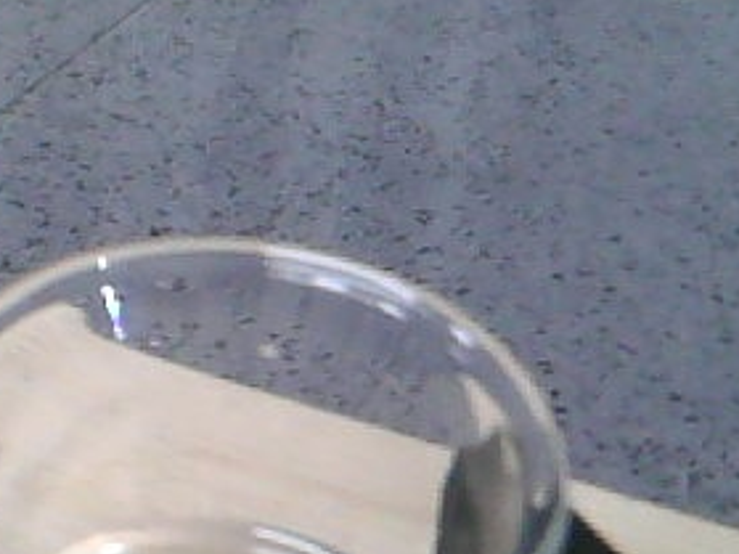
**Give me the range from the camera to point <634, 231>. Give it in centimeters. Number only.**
27.9

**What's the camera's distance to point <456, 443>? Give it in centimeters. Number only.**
10.8

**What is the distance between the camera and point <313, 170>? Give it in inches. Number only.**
11.4

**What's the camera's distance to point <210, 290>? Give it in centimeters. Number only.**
10.4

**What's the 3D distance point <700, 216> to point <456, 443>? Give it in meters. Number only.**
0.191

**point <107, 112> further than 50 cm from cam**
no

